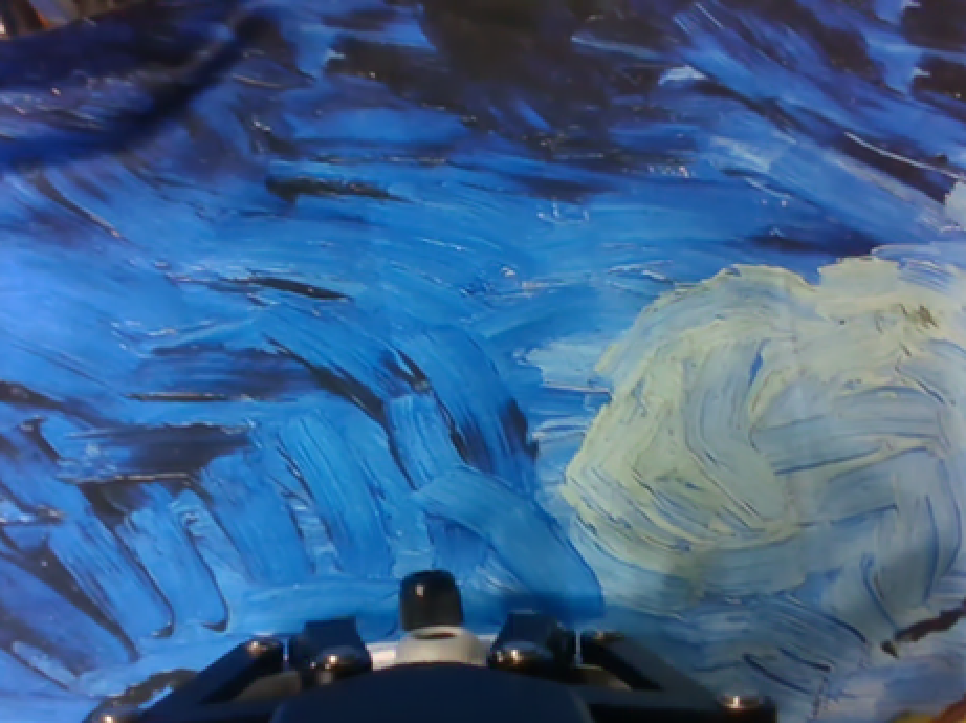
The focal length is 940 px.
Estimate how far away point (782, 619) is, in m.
0.427
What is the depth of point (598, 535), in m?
0.426
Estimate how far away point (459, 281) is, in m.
0.430
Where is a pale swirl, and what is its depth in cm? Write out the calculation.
Position in the image: (799, 453)
Edge pixels: (786, 592), (821, 269)
Apparent size = sqrt((821 - 786)^2 + (592 - 269)^2) = 325 px
True size: about 14.8 cm
Depth = focal length * true size / apparent size = 940 * 14.8 / 325 = 42.8 cm
